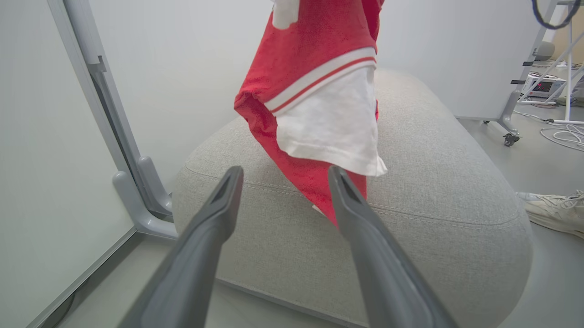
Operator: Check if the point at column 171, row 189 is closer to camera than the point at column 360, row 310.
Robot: No
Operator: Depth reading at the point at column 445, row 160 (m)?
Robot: ~0.318 m
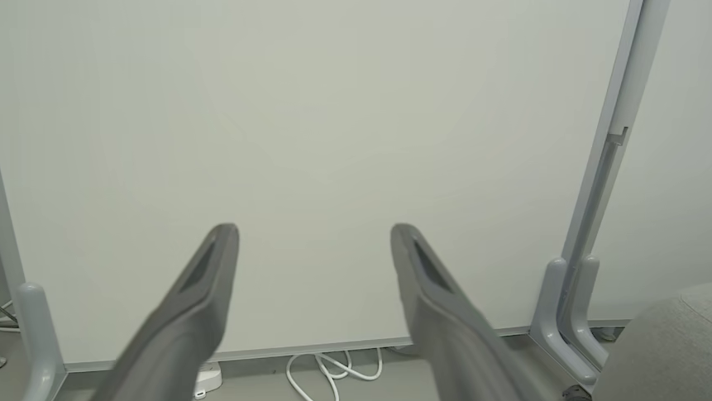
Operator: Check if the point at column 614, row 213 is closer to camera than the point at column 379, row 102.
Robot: No
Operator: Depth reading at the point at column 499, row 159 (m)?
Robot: ~0.724 m
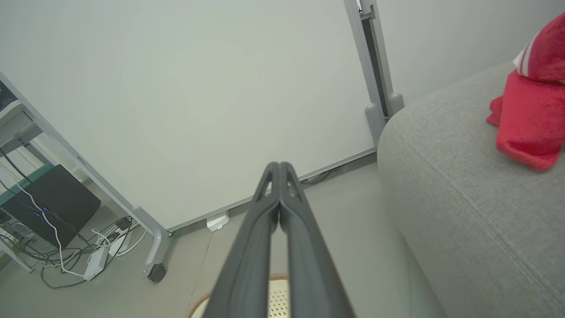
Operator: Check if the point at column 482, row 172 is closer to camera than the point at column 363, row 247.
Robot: Yes
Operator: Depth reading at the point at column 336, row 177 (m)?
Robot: ~0.855 m
